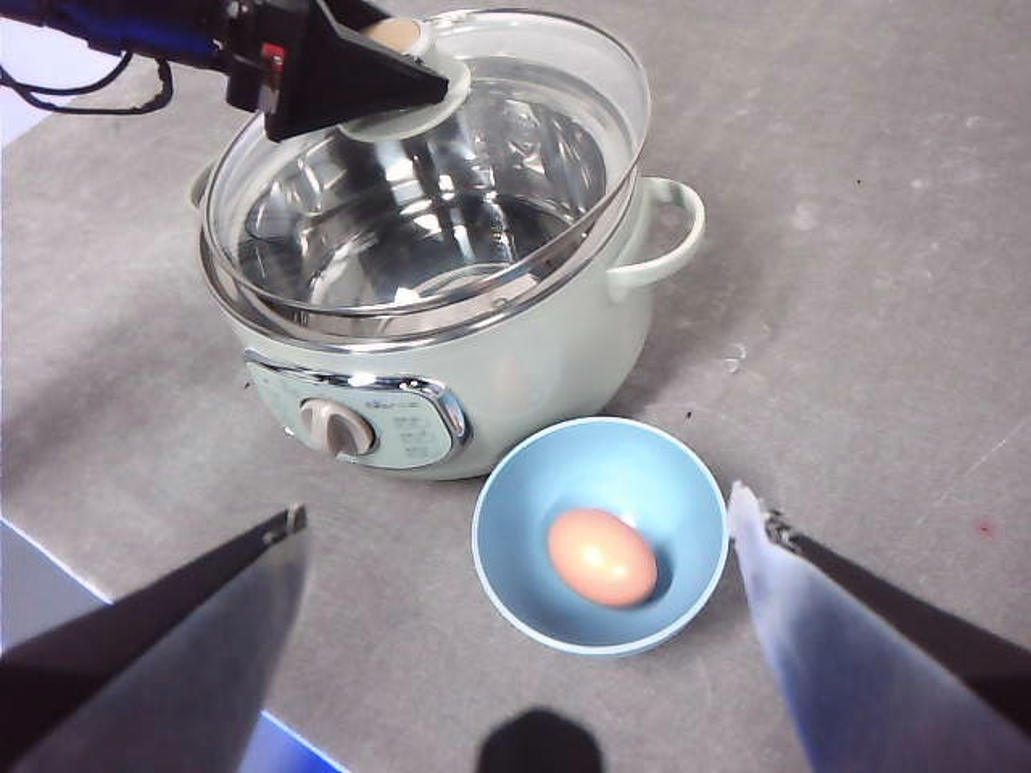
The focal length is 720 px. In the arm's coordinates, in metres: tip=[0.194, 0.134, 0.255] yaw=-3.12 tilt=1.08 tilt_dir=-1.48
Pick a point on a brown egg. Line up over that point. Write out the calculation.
Brown egg: pixel (603, 559)
Spot straight below the gripper: below the picture
Gap right in the picture: about 0.013 m
Gap up in the picture: about 0.095 m
Picture right, in the arm's axes = (cos(yaw), sin(yaw)) = (cos(-3.12), sin(-3.12)) = (-1.000, -0.022)
Picture up, in the arm's axes = (-sin(yaw), cos(yaw)) = (0.022, -1.000)
Move = gap right * picture right + gap up * picture up = 0.013 * (-1.000, -0.022) + 0.095 * (0.022, -1.000) = (-0.011, -0.095) m
Target = tip + move = (0.194, 0.134) + (-0.011, -0.095) = (0.183, 0.039) m
Length of the move = sqrt((-0.011)^2 + (-0.095)^2) = 0.096 m
Lined up before moving (within 0.02 m)? 0.096 >= 0.02, so no
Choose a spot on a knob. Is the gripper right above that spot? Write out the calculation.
Knob: pixel (339, 430)
Spot straight below the gripper: below the picture
Gap right in the picture: about -0.111 m
Gap up in the picture: about 0.143 m
Picture right, in the arm's axes = (cos(yaw), sin(yaw)) = (cos(-3.12), sin(-3.12)) = (-1.000, -0.022)
Picture up, in the arm's axes = (-sin(yaw), cos(yaw)) = (0.022, -1.000)
Move = gap right * picture right + gap up * picture up = -0.111 * (-1.000, -0.022) + 0.143 * (0.022, -1.000) = (0.114, -0.141) m
Target = tip + move = (0.194, 0.134) + (0.114, -0.141) = (0.308, -0.007) m
Length of the move = sqrt(0.114^2 + (-0.141)^2) = 0.181 m
Lined up (within 0.02 m)? 0.181 >= 0.02, so no
